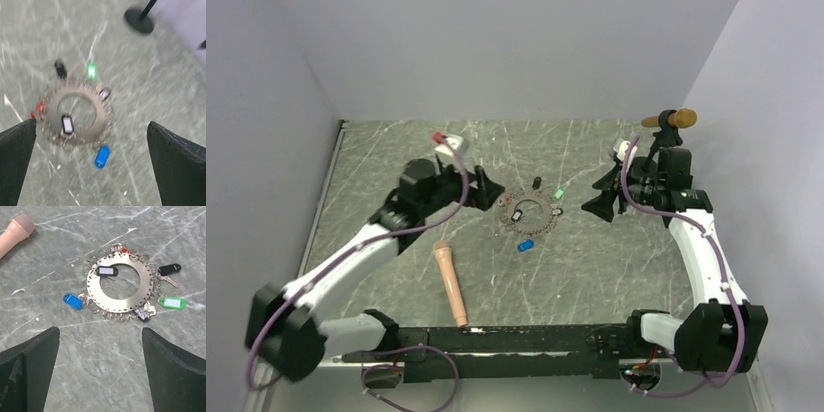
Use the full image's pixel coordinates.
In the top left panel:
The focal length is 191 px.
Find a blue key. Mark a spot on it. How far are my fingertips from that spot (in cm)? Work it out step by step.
Where the fingertips would meet: at (91, 123), depth: about 14.9 cm
Blue key: at (102, 156), depth: about 38.7 cm
Ahead = object depth - fingertip depth = 38.7 - 14.9 = 23.8 cm
Right of the fingertips: about 1.2 cm
Down from the fingertips: about 9.4 cm
Distance = sqrt(ahead^2 + right^2 + down^2) = sqrt(23.8^2 + 1.2^2 + 9.4^2) = 25.6 cm
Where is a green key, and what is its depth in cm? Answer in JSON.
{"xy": [91, 71], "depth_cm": 47.2}
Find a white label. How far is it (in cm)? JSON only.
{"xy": [67, 124], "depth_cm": 39.0}
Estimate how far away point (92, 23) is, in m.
0.55
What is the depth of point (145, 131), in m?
0.46
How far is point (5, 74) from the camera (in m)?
0.39
